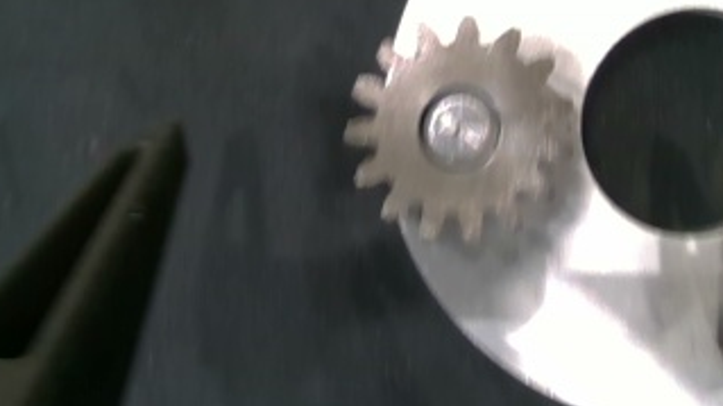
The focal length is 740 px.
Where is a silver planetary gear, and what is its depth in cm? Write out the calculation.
Location: (465, 132)
Edge pixels: (418, 217), (488, 47)
Size in the image = √((488 − 418)² + (217 − 47)²) = 184 px
Actual size ≈ 3.8 cm
Distance from the camera = focal length × actual size ÷ size in the image = 740 × 3.8 ÷ 184 = 15.3 cm
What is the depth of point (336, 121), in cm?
16.9
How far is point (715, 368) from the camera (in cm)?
16.8
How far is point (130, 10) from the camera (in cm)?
16.7
